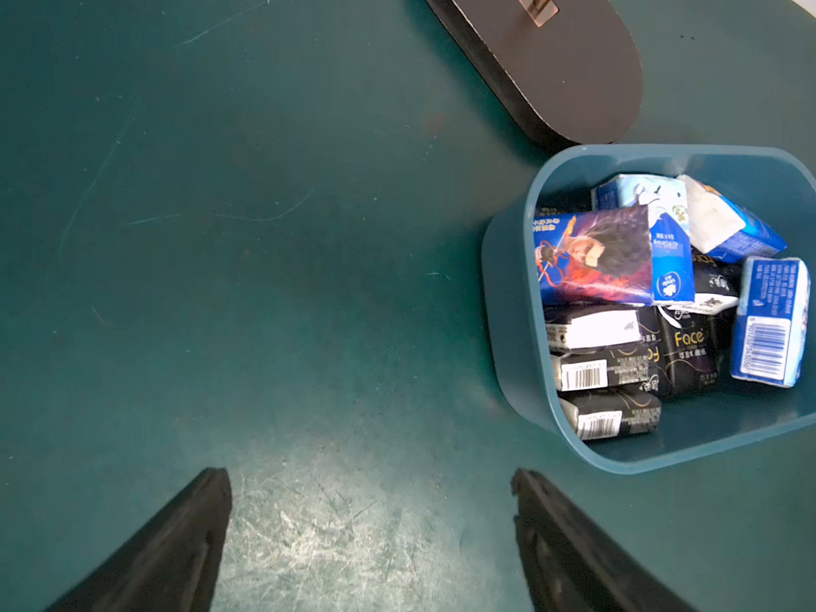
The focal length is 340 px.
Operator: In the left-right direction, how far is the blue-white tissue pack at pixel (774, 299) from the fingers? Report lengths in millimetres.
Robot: 252 mm right.
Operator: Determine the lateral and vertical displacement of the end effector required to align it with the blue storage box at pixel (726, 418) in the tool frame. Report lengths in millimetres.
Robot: 216 mm right / 68 mm down.
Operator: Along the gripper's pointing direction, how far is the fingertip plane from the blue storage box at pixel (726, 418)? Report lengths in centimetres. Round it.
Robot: 9 cm.
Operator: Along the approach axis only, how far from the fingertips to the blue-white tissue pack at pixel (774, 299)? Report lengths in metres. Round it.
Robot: 0.13 m.
